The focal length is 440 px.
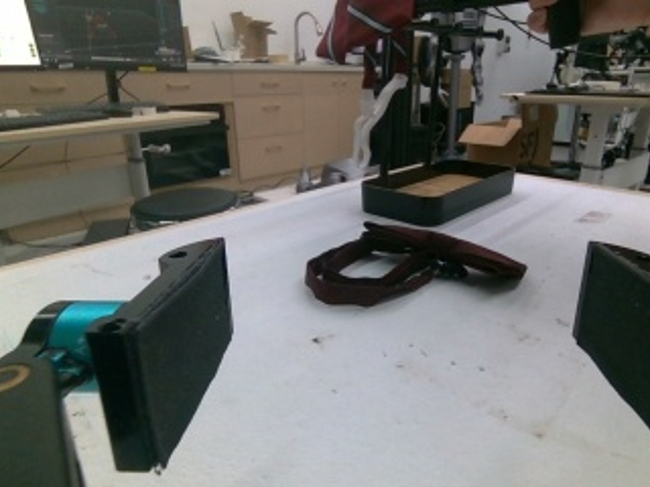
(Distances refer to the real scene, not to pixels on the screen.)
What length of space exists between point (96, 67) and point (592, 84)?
2236 mm

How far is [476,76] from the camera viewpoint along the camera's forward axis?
344.9 centimetres

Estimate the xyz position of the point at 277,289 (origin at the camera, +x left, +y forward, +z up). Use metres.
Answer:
(0.032, 0.310, -0.032)

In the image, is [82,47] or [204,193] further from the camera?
[82,47]

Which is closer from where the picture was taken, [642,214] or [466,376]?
[466,376]

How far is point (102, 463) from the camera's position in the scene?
175mm

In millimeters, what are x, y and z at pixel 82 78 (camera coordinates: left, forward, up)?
(1182, 2242, 810)

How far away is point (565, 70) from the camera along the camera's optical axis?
7.420 feet

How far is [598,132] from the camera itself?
1.853 metres

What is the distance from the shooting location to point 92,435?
0.621ft

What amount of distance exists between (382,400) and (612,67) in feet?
8.087

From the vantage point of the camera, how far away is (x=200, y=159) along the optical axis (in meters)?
2.854

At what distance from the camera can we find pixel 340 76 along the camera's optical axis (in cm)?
340.4

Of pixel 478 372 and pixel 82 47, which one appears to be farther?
pixel 82 47

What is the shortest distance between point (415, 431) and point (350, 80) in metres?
3.572

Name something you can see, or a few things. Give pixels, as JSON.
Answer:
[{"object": "bow tie", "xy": [407, 268]}, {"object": "tray", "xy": [437, 191]}]

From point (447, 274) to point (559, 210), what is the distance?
0.226m

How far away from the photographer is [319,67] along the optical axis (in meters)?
3.258
